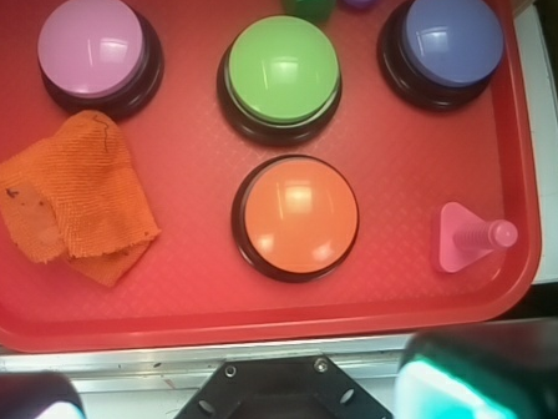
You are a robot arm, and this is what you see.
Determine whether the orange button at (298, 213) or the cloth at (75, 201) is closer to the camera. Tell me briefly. The cloth is nearer.
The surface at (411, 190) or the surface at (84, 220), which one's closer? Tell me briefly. Pretty sure it's the surface at (84, 220).
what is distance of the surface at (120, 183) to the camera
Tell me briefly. The surface at (120, 183) sits about 260mm away.
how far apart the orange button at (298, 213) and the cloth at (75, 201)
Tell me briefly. I'd say 133mm.
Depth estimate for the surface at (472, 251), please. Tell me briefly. It's roughly 285mm from the lens.
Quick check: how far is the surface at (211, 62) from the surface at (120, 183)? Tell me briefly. Roughly 112mm.
